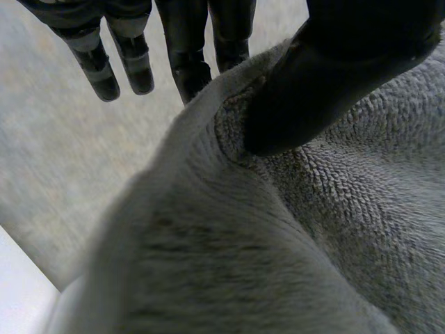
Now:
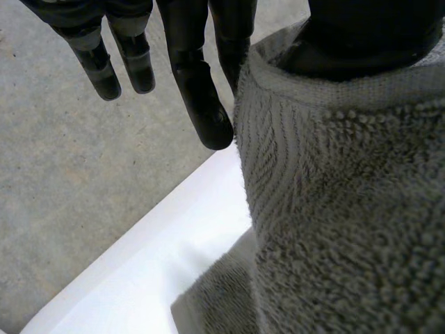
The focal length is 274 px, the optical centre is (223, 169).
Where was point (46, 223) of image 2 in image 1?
[95, 204]
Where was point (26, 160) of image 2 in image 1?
[88, 151]
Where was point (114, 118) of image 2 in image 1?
[163, 125]
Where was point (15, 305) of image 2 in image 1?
[63, 266]
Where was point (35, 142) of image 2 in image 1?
[97, 138]
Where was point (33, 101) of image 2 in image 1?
[100, 103]
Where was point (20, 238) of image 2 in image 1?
[74, 213]
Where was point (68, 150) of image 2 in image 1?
[121, 147]
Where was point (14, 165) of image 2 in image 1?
[78, 154]
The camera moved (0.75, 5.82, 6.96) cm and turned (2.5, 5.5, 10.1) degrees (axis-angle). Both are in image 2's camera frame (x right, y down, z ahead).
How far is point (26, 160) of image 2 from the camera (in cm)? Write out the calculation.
In image 1: (88, 151)
Lens distortion: small
Corrected for the turn = (88, 151) rotated by (-2.5, -5.5, -10.1) degrees = (54, 190)
Shift in y = 190 - 160 = 30 px
Pixels from centre = 190 - 169 = 21 px
Depth = (focal length · move down - pixels from centre · move ahead) / shift = (274 · 5.82 - 21 · 6.96) / 30 = (1594.68 - 146.16) / 30 = 1448.52 / 30 = 48.3 cm
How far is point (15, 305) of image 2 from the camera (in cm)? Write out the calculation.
In image 1: (63, 266)
Lens distortion: small
Corrected for the turn = (63, 266) rotated by (-2.5, -5.5, -10.1) degrees = (45, 318)
Shift in x = 45 - 15 = 30 px
Pixels from centre = 45 - 223 = -178 px
Depth = (focal length · move right - pixels from centre · move ahead) / shift = (274 · 0.75 - (-178) · 6.96) / 30 = (205.5 - (-1238.88)) / 30 = 1444.38 / 30 = 48.1 cm
